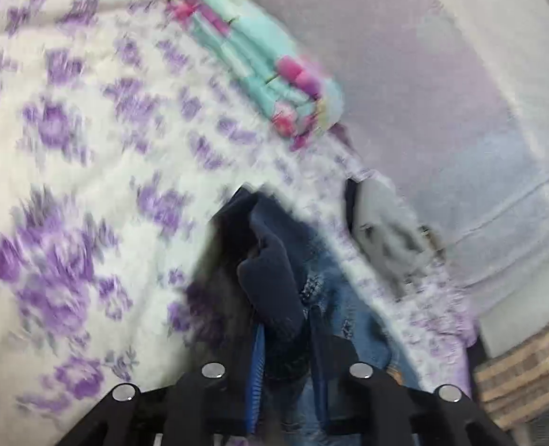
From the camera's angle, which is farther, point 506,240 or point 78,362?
point 506,240

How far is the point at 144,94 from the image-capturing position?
0.236 metres

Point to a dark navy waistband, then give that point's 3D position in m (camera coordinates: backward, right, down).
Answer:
[269,274], at (-0.110, -0.002, 0.020)

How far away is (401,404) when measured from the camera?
0.193 ft

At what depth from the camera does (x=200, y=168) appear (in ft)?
0.830

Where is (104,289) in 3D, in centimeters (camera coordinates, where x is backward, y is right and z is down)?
(-12.3, -8.4, 3.1)

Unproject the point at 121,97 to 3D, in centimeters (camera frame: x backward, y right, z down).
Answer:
(-20.7, -13.0, -10.9)

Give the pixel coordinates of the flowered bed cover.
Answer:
(28, 146)

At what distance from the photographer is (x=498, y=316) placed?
0.987m

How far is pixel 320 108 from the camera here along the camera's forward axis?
48.9 cm

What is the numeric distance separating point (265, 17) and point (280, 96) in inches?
10.72

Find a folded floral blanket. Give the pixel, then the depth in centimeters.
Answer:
(269, 75), 47.9 centimeters

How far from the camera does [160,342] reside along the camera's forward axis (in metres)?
0.130

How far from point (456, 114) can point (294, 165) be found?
0.695 meters

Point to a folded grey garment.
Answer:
(387, 227)

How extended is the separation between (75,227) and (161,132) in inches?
5.32

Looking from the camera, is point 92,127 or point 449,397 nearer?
point 449,397

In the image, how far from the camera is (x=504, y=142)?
753 millimetres

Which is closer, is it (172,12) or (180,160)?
(180,160)

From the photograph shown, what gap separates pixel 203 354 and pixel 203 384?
8.6 centimetres

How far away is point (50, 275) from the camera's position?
9.9 cm
